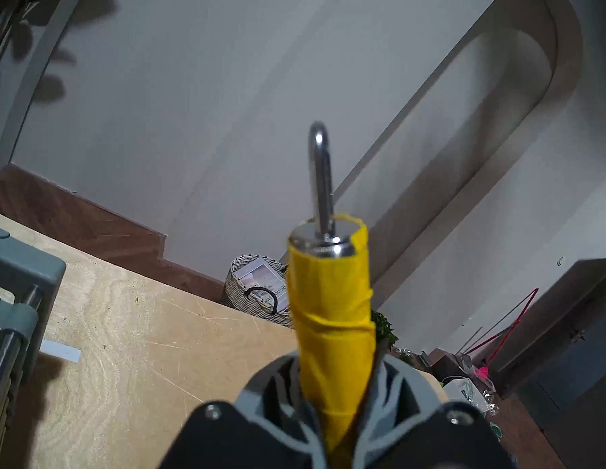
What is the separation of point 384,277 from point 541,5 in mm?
1835

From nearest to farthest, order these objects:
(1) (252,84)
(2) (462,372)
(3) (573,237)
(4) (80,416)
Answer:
(4) (80,416) < (1) (252,84) < (2) (462,372) < (3) (573,237)

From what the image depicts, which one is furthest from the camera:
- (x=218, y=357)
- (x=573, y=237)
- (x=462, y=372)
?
(x=573, y=237)

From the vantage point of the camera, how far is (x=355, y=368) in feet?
0.264

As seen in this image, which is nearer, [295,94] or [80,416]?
[80,416]

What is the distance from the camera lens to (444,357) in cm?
246.4

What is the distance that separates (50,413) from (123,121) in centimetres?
148.7

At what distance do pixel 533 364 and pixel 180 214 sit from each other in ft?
11.868

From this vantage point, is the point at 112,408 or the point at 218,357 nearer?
the point at 112,408

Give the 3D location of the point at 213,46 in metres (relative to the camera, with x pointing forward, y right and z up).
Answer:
(1.318, -0.367, 0.757)

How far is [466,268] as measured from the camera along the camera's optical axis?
2083 millimetres

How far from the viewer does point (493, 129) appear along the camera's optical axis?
5.876 feet

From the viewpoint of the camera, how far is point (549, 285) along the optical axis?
2859 millimetres

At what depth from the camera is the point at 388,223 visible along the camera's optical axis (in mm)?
1982

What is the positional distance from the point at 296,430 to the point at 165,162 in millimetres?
1612

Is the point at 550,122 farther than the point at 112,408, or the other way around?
the point at 550,122

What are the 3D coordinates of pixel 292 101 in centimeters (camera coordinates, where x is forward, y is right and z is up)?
(132.3, -4.9, 53.3)

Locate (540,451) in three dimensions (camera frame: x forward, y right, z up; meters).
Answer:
(2.477, 2.223, -2.062)

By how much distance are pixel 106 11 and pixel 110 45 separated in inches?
5.12

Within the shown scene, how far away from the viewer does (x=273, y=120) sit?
1348mm

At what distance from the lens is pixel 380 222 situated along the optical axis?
1.968 metres

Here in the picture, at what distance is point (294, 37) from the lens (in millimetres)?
1352

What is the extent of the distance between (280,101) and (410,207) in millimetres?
1044
